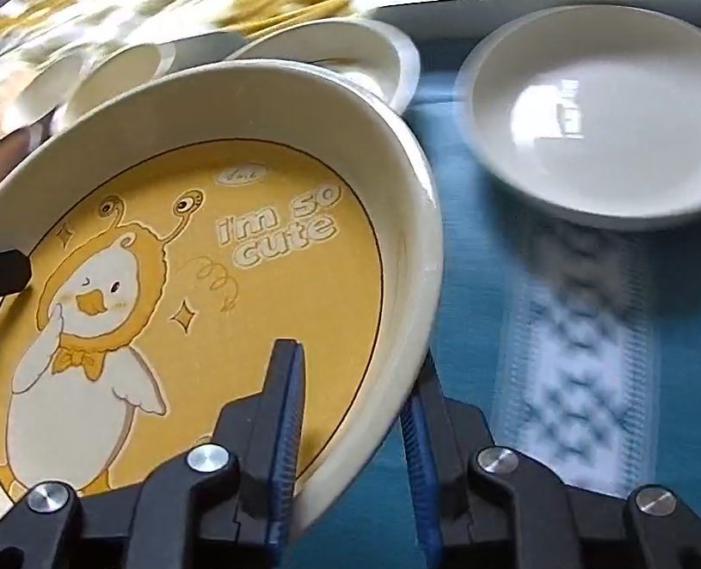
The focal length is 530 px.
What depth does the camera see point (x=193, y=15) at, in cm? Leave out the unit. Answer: 87
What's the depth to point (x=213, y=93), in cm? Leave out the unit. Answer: 19
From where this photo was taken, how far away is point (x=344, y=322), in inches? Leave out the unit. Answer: 6
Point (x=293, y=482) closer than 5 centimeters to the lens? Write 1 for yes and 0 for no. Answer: 0
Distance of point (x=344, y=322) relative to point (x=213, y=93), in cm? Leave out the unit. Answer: 11
